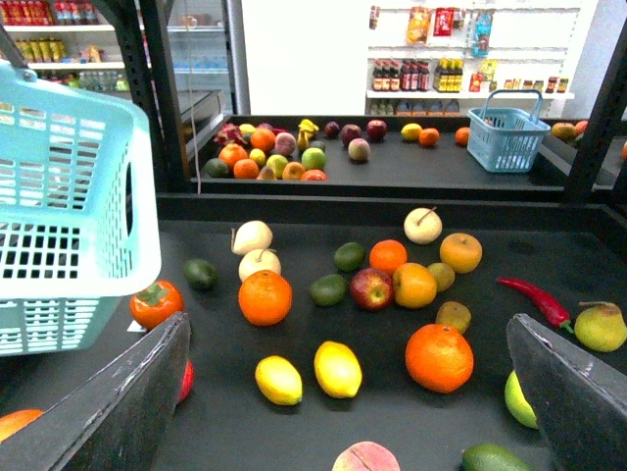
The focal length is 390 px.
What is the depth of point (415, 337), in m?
0.610
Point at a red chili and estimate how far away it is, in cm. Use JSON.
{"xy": [534, 299], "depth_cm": 76.8}
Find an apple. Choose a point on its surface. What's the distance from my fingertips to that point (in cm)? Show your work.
Where the fingertips would meet: pixel (344, 327), depth: about 10.0 cm
Apple: pixel (371, 288), depth: about 73.6 cm
Forward = object depth - fingertip depth = 73.6 - 10.0 = 63.6 cm
Right of the fingertips: about 10.2 cm
Down from the fingertips: about 6.9 cm
Distance = sqrt(forward^2 + right^2 + down^2) = sqrt(63.6^2 + 10.2^2 + 6.9^2) = 64.8 cm
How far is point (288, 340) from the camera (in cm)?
69.9
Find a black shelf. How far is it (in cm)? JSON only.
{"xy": [217, 335], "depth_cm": 71.1}
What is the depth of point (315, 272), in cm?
87.0
